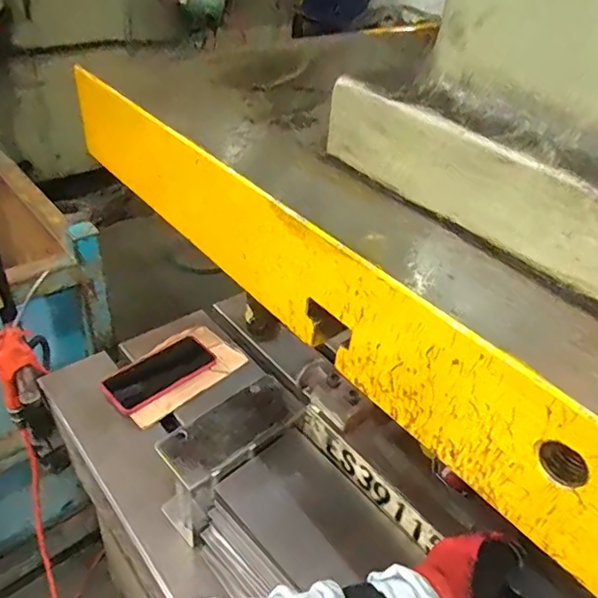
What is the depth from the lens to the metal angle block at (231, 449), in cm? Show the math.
Edge pixels: (274, 377), (162, 512)
Physical size parallel to the image plane ≈ 20.9 cm
Size in pixels = sqrt((274 - 162)^2 + (512 - 377)^2) = 175 px
Focal length ≈ 540 px
Distance from the camera = focal length * physical size / size in pixels = 540 * 20.9 / 175 = 64.5 cm
